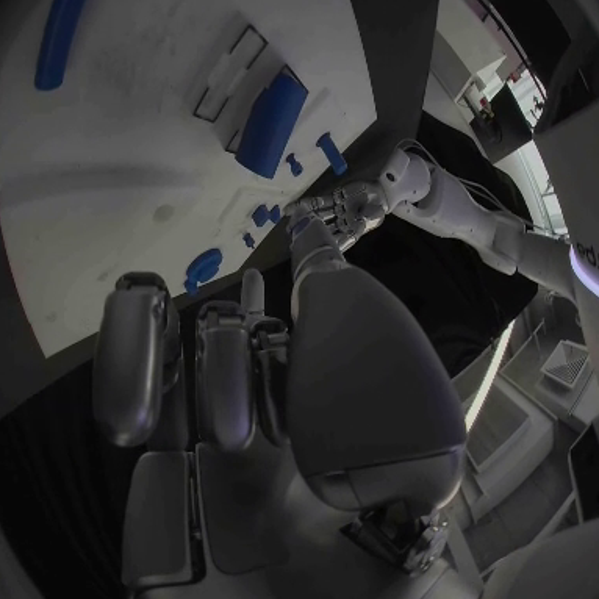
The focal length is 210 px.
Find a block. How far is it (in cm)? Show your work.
Pixel: (269, 124)
Edges: (250, 171), (291, 72)
Size in pixels = sqrt((291 - 250)^2 + (171 - 72)^2) = 107 px
True size: about 6.5 cm
Depth = focal length * true size / size in pixels = 210 * 6.5 / 107 = 12.8 cm
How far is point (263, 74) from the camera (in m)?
0.109
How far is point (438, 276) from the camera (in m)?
1.048
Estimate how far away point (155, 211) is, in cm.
14.7
